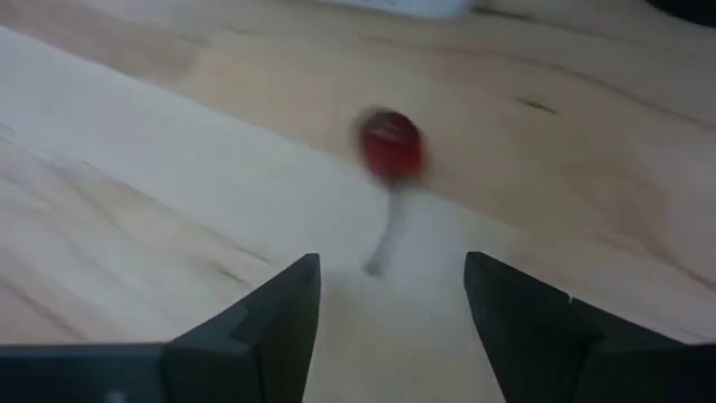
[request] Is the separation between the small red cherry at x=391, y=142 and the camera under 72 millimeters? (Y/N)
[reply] N
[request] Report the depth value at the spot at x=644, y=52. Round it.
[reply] 13 centimeters
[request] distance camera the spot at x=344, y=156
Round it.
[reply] 14 centimeters
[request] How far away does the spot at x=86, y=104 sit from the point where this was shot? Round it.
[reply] 17 centimeters
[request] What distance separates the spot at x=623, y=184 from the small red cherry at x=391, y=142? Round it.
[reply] 7 centimeters
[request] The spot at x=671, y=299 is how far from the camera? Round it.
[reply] 10 centimeters
